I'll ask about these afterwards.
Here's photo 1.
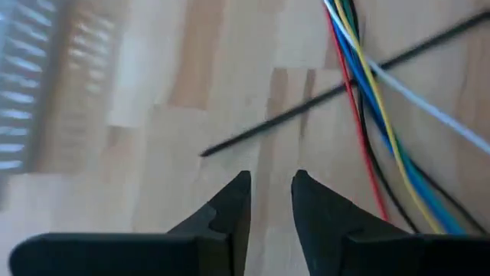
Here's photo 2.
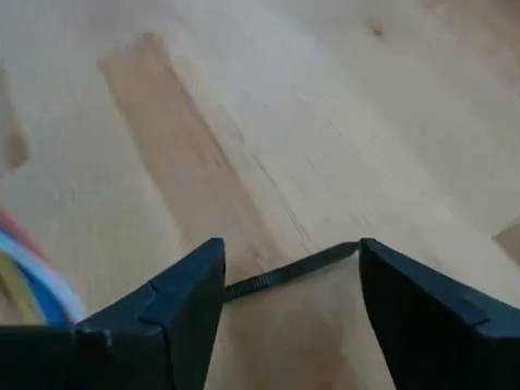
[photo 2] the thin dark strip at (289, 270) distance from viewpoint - 117 mm
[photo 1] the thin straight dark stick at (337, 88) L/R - Right
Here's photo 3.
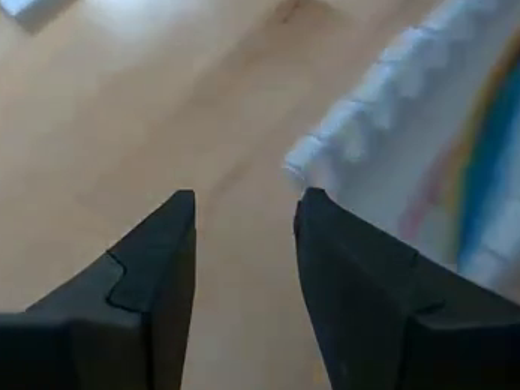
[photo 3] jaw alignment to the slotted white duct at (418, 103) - Right 68 mm, up 6 mm
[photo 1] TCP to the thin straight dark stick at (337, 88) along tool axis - 55 mm
